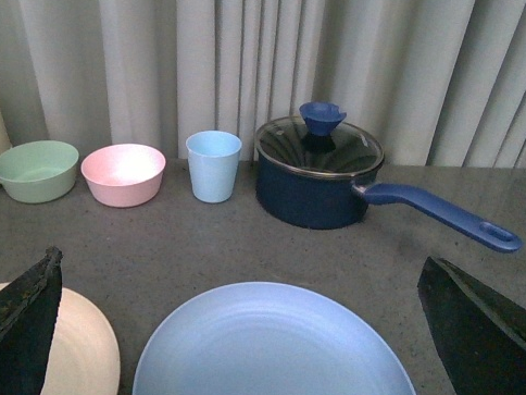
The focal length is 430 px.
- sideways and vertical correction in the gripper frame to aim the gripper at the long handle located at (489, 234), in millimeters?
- The alignment correction needed for the long handle located at (489, 234) in the gripper's frame is 266 millimeters right and 187 millimeters down.
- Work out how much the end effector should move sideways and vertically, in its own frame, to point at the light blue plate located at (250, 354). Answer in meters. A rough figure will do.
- The gripper should go 0.04 meters right and 0.27 meters down.
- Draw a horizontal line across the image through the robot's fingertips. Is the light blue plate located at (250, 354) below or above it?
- The light blue plate located at (250, 354) appears below the robot's fingertips in the image.
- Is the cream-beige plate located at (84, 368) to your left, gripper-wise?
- yep
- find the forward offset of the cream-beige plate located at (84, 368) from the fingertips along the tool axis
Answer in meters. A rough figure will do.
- Approx. 0.16 meters.
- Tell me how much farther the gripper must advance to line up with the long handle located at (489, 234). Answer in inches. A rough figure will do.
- About 10 inches, forward only.
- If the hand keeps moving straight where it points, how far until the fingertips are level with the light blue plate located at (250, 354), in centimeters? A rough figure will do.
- It's 18 centimeters.
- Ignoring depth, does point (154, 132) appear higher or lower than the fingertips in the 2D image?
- Point (154, 132) is higher in the 2D image.
